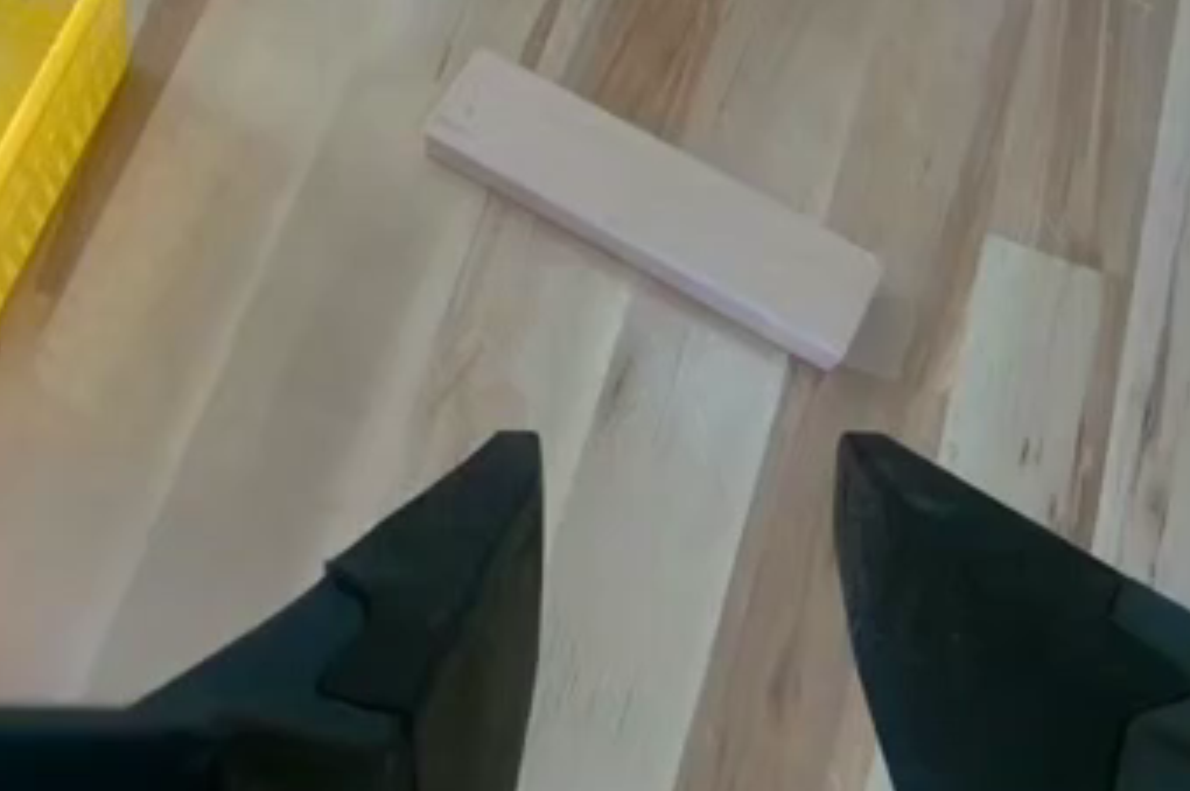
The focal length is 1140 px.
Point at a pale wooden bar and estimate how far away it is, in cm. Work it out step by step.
Location: (659, 257)
Endpoints: (446, 94), (860, 320)
Apparent size = √((860 − 446)² + (320 − 94)²) = 472 px
True size ≈ 12.1 cm
Depth = focal length × true size ÷ apparent size = 1140 × 12.1 ÷ 472 = 29.2 cm
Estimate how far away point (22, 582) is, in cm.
25.9
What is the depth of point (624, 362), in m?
0.292
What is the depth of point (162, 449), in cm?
27.2
